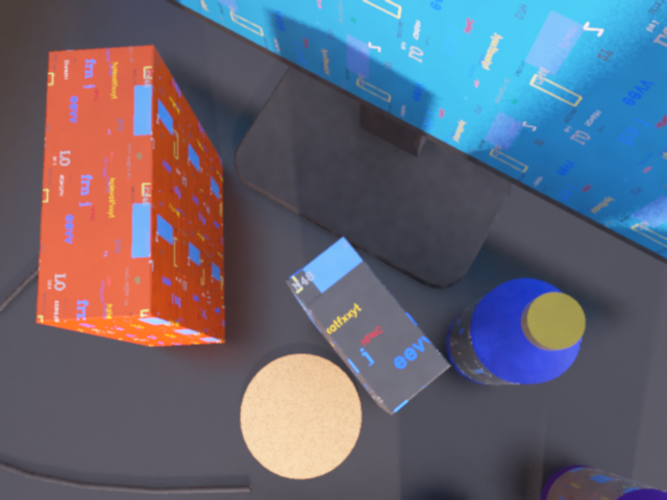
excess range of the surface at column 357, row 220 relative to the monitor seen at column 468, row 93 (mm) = 153
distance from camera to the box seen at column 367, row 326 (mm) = 339
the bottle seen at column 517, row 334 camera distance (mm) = 359
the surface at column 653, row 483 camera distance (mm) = 490
